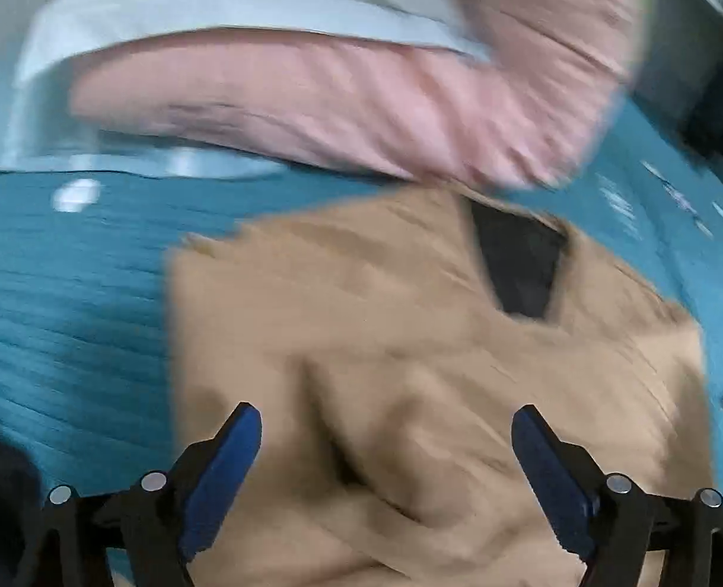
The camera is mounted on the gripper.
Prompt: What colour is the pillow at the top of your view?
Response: The pillow is pink.

Prompt: Farther one, the point at (x=384, y=175) or the point at (x=546, y=465)?
Response: the point at (x=384, y=175)

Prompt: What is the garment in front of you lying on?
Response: a bed with a blue cover

Prompt: How far is the point at (x=329, y=217) from where the picture was taken? Round it.
Response: 23 cm

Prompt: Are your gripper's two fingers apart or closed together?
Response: The two fingers are apart.

Prompt: How far are the point at (x=404, y=324) and the pink pillow seen at (x=327, y=89) from each other? Round it.
Response: 16 cm

Prompt: What's the depth to the pink pillow seen at (x=327, y=89)? Round it.
Response: 22 cm

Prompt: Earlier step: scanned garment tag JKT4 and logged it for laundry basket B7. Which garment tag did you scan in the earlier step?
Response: The garment tag I scanned was JKT4.

